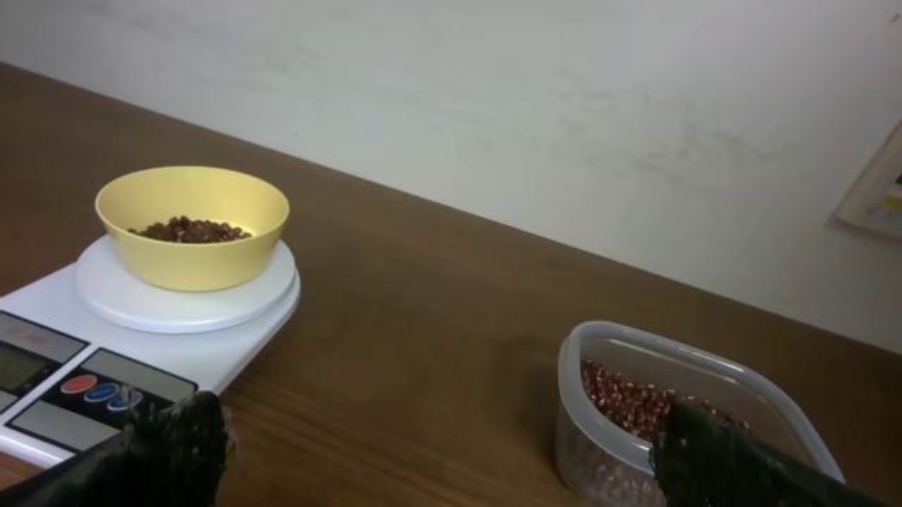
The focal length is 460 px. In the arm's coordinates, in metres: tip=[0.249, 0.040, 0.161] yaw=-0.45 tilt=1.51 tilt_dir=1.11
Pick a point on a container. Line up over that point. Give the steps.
Container: at (606, 451)
Spot straight below the gripper: below the image
Error right in the image ≈ 0.111 m
Error up in the image ≈ 0.096 m
Image right, in the arm's axes = (cos(yaw), sin(yaw)) = (cos(-0.45), sin(-0.45)) = (0.900, -0.435)
Image up, in the arm's axes = (-sin(yaw), cos(yaw)) = (0.435, 0.900)
Move = error right * image right + error up * image up = 0.111 * (0.900, -0.435) + 0.096 * (0.435, 0.900) = (0.142, 0.038) m
New position = tip + move = (0.249, 0.040) + (0.142, 0.038) = (0.391, 0.078) m
Distance to move = sqrt(0.142^2 + 0.038^2) = 0.147 m
Lined up to begin with (within 0.02 m)? 0.147 >= 0.02, so no
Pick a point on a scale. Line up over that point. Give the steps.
Scale: at (141, 331)
Spot straight below the gripper: below the image
Error right in the image ≈ -0.166 m
Error up in the image ≈ 0.160 m
Image right, in the arm's axes = (cos(yaw), sin(yaw)) = (cos(-0.45), sin(-0.45)) = (0.900, -0.435)
Image up, in the arm's axes = (-sin(yaw), cos(yaw)) = (0.435, 0.900)
Move = error right * image right + error up * image up = -0.166 * (0.900, -0.435) + 0.160 * (0.435, 0.900) = (-0.080, 0.216) m
New position = tip + move = (0.249, 0.040) + (-0.080, 0.216) = (0.169, 0.256) m
Distance to move = sqrt((-0.080)^2 + 0.216^2) = 0.230 m
Lined up to begin with (within 0.02 m)? 0.230 >= 0.02, so no
